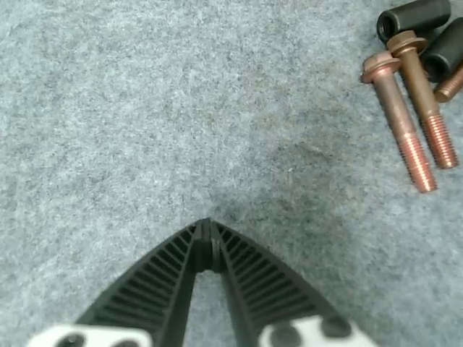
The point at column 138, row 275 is 56 millimetres above the tabletop.
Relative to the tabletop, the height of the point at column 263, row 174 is 0 millimetres.
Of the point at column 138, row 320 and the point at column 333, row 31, the point at column 333, row 31 is lower.
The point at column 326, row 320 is 76 millimetres above the tabletop.
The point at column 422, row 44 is 15 millimetres above the tabletop.
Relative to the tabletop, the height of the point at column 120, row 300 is 66 millimetres.
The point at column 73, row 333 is 82 millimetres above the tabletop.
